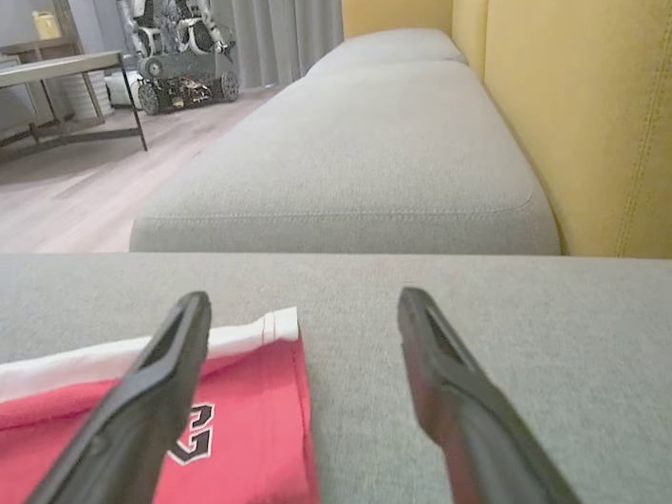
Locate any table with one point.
x=41, y=74
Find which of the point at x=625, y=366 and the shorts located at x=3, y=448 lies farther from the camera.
The point at x=625, y=366.
